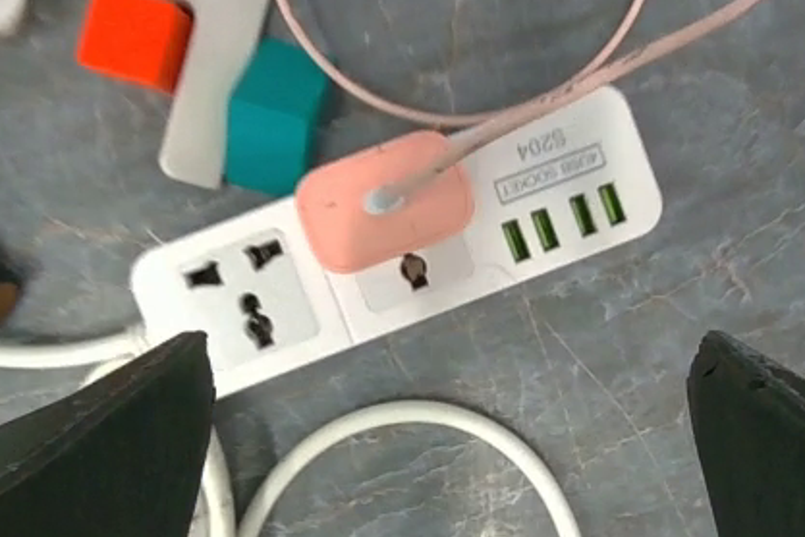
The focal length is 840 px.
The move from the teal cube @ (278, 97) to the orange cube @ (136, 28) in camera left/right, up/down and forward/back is 4.1 centimeters left, 2.0 centimeters up and 0.8 centimeters back.
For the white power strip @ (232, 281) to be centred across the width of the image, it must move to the right.
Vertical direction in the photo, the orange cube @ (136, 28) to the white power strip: down.
